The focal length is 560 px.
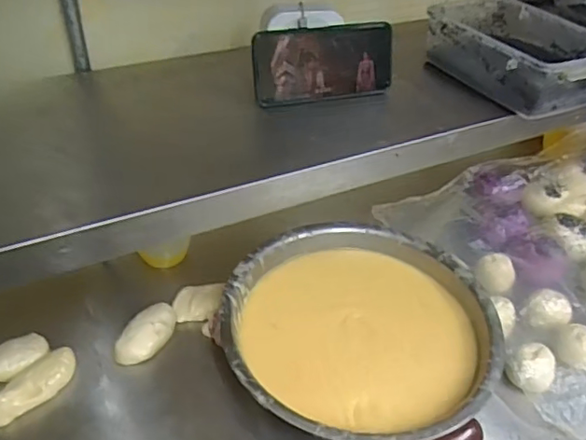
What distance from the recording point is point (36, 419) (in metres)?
0.646

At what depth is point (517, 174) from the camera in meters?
0.970

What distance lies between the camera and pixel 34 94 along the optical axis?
625mm

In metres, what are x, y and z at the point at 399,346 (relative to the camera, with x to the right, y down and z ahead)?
(0.125, 0.148, 0.656)

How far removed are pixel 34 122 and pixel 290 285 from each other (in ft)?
1.180

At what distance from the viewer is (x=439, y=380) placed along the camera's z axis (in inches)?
24.25

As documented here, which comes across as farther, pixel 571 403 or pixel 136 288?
pixel 136 288

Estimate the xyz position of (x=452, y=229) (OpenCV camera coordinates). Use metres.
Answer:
(0.241, 0.015, 0.846)

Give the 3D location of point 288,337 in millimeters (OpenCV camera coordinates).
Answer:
(-5, 140, 662)

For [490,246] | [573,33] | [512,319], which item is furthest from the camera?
[490,246]

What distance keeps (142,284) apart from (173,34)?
1.229ft

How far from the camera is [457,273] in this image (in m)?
0.715

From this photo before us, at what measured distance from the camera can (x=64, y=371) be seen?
2.181ft

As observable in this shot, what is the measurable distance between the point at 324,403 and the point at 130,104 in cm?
42.6

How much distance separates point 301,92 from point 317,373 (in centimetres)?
31.4

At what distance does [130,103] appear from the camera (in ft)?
2.291

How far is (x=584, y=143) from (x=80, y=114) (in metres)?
0.859

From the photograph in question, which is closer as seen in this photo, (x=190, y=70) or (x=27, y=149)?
(x=27, y=149)

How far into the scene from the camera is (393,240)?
76.5 cm

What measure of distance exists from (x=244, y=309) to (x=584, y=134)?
0.728 metres

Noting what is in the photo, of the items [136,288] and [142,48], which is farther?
[136,288]

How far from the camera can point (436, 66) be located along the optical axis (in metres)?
0.727

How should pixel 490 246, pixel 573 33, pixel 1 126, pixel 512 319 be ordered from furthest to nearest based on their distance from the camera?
pixel 490 246, pixel 512 319, pixel 573 33, pixel 1 126
